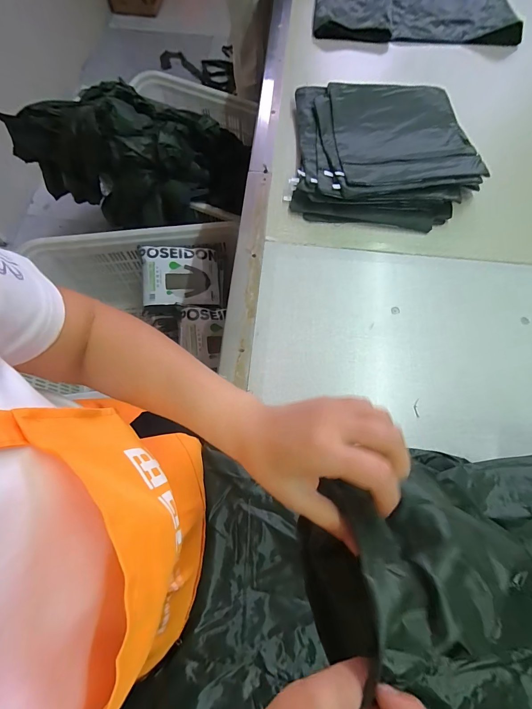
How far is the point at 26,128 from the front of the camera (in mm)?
1040

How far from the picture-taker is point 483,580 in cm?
19.1

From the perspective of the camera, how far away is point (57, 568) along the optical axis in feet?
0.58

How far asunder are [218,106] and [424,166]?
3.718ft

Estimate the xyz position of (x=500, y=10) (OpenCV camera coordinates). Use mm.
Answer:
(618, -906, 842)

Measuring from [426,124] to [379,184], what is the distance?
26.3cm

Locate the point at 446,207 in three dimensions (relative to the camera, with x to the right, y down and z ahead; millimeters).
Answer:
(336, -274, 596)

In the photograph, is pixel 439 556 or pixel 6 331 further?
pixel 6 331

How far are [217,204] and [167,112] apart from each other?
38.3 centimetres

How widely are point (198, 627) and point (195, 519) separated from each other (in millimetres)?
126

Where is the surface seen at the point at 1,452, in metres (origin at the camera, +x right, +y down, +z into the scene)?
(-0.127, 0.047, 0.154)

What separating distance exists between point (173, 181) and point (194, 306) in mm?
439

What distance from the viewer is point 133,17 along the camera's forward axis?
1.93 metres

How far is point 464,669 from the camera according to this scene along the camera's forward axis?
1.223 feet

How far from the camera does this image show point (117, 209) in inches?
45.42

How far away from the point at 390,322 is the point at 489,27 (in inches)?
36.30

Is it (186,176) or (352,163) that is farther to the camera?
(186,176)

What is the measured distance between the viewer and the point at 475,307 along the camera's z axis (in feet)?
1.84

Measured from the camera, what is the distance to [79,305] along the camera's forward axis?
294mm

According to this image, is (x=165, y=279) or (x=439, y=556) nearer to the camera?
(x=439, y=556)

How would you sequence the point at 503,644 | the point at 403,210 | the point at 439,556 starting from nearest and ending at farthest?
1. the point at 439,556
2. the point at 503,644
3. the point at 403,210

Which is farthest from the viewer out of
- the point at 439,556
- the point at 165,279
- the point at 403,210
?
the point at 165,279

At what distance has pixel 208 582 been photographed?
38.8 centimetres
